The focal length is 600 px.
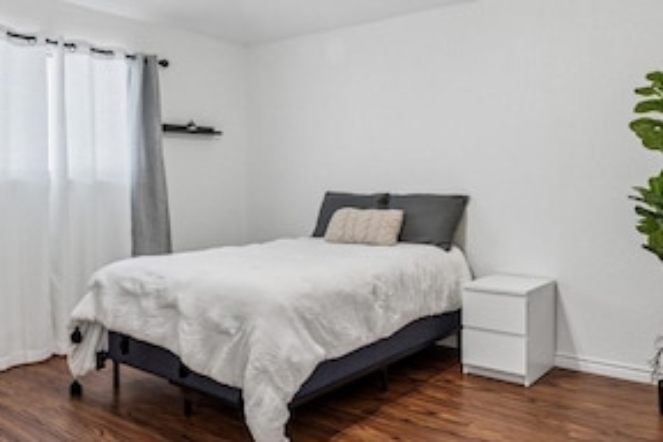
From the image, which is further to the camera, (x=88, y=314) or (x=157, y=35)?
(x=157, y=35)

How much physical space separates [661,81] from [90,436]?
3102mm

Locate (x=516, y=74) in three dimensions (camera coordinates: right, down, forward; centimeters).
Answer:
(118, -93, 366)

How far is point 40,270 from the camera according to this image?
399cm

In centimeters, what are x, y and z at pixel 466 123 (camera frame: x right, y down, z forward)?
(92, -66, 391)

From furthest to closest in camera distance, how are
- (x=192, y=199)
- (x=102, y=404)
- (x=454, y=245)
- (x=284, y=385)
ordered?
(x=192, y=199) → (x=454, y=245) → (x=102, y=404) → (x=284, y=385)

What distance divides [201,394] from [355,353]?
903 millimetres

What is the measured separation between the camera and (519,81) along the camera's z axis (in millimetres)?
3650

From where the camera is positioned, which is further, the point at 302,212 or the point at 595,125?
the point at 302,212

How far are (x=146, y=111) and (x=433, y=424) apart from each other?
3025 mm

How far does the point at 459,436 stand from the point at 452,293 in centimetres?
111

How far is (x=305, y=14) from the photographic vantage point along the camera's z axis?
14.1ft

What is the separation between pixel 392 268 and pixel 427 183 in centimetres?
115

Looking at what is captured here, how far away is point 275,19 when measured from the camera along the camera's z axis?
443 centimetres

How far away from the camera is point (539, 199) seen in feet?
11.8

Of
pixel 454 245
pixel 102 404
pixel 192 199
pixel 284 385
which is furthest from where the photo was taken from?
pixel 192 199

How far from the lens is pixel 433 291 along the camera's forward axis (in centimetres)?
345

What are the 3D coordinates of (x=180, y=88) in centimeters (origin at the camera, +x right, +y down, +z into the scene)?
(-116, -105, 475)

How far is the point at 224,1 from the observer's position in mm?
4115

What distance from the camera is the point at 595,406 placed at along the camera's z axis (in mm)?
2926

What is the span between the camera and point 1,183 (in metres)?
3.81

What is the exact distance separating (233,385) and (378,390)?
1.00m

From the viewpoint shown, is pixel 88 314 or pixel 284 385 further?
pixel 88 314
